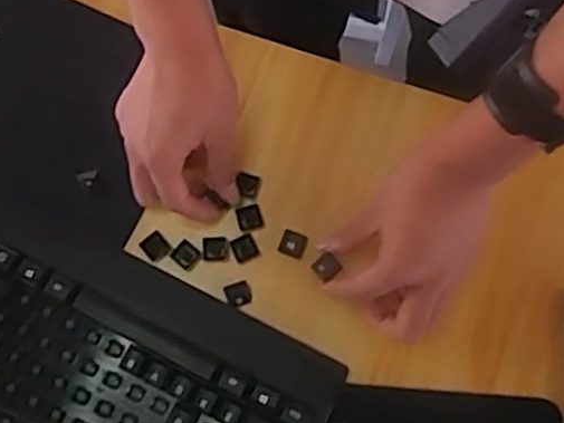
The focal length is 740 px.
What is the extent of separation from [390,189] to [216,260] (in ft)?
0.481

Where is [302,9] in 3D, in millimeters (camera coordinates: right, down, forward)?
(23, -238, 855)

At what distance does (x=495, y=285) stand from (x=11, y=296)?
34.9 centimetres

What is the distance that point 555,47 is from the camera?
38.7 centimetres

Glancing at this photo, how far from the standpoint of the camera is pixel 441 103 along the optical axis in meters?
0.557

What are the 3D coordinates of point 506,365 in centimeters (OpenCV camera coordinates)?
(15.8, 10.8, 52.8)

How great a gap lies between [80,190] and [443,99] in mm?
282

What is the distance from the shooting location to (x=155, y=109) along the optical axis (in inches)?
18.92

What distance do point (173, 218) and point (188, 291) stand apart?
57mm

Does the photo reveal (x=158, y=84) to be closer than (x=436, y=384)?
Yes

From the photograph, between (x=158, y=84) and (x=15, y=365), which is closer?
(x=158, y=84)

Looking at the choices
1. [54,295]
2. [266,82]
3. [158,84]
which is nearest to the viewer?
[158,84]

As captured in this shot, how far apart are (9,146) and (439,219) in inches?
12.72

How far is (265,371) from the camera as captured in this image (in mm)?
513

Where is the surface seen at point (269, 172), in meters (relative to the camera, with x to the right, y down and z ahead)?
(-0.010, -0.031, 0.571)

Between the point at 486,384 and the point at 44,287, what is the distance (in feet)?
1.048

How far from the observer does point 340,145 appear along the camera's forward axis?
568 millimetres

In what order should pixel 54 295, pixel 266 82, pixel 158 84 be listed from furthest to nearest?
pixel 266 82 > pixel 54 295 > pixel 158 84

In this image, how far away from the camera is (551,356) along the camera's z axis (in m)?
0.526

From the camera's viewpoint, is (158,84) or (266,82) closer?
(158,84)

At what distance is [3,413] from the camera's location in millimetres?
521

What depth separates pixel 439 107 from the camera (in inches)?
21.99

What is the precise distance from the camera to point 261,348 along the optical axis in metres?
0.521
